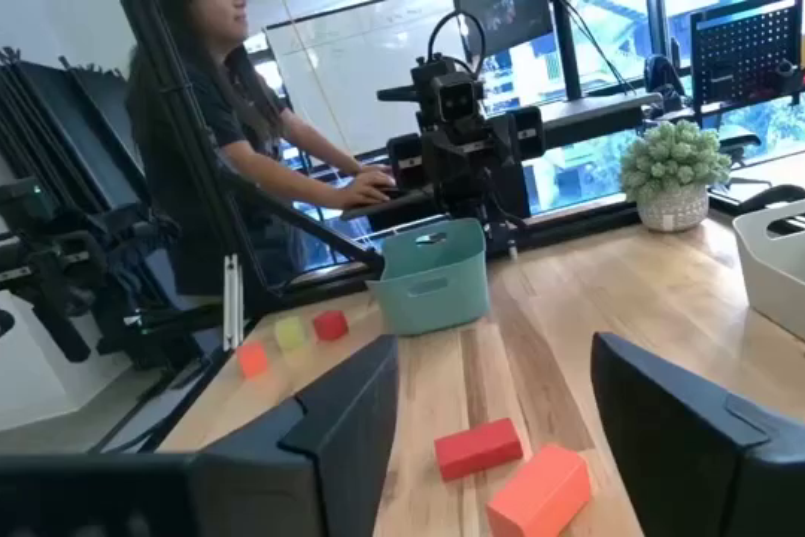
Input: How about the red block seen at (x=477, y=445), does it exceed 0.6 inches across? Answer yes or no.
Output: Yes
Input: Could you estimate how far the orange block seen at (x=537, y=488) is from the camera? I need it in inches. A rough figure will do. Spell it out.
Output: Eleven inches
